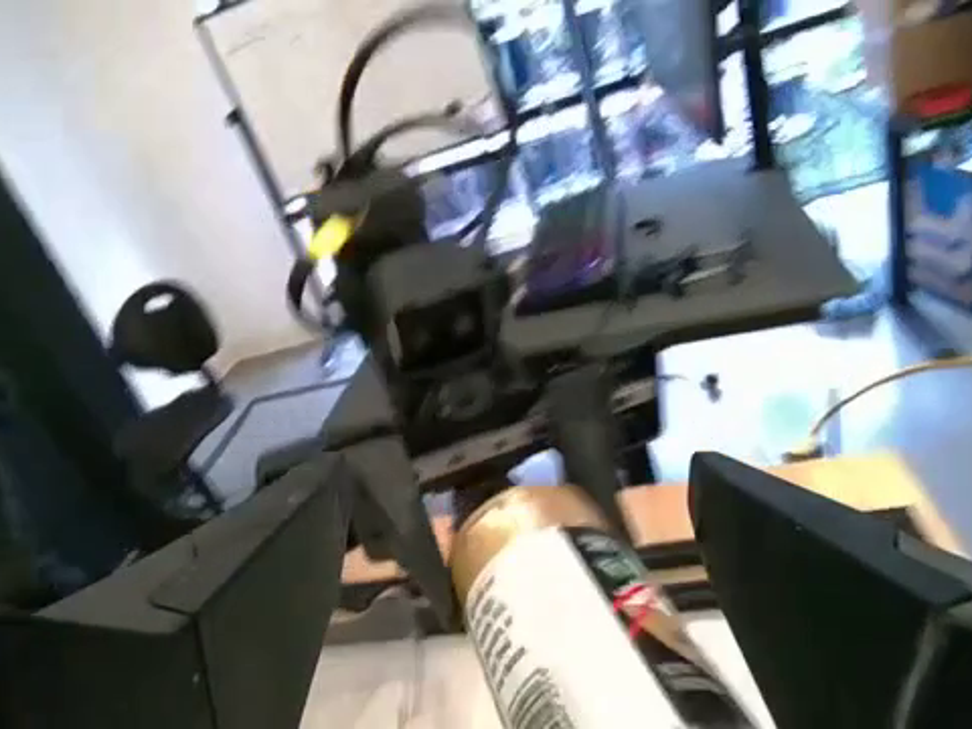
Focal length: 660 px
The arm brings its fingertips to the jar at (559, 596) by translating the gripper 0.016 m right, 0.063 m down and 0.046 m forward.
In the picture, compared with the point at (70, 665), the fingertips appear higher.
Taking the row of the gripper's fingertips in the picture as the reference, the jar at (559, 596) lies below it.
